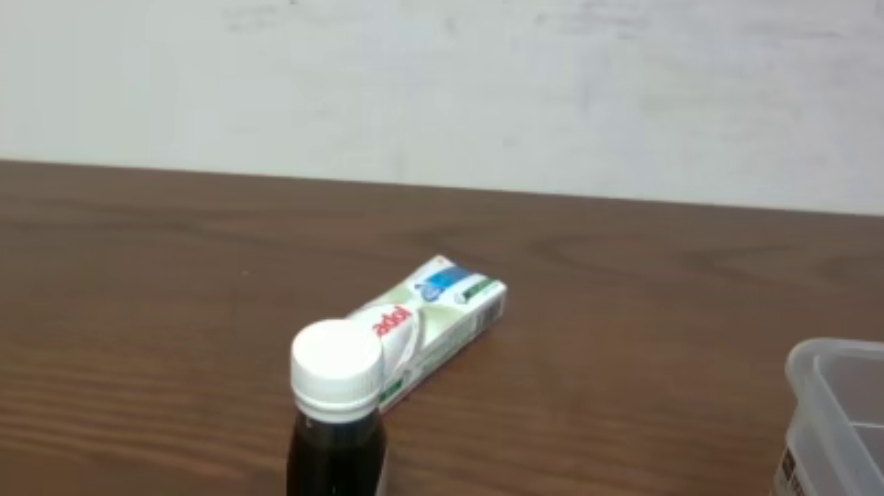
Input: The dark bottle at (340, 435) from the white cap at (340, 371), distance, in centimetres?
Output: Estimated: 2.3 cm.
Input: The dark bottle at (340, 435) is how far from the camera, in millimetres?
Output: Looks like 234 mm.
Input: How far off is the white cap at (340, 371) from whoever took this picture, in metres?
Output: Approximately 0.226 m.
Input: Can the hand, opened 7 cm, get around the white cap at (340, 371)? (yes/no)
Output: Yes
